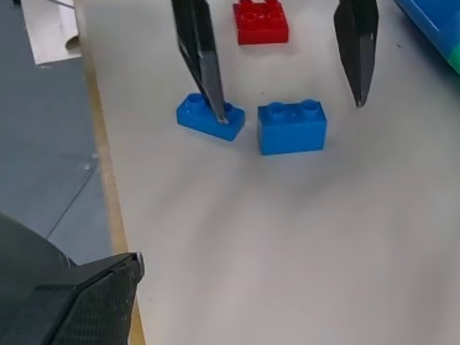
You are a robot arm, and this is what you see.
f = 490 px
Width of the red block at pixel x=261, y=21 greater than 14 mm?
yes
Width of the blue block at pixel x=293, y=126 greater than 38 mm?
no
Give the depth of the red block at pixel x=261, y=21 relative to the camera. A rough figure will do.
298 mm
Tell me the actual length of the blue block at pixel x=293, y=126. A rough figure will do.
32 mm
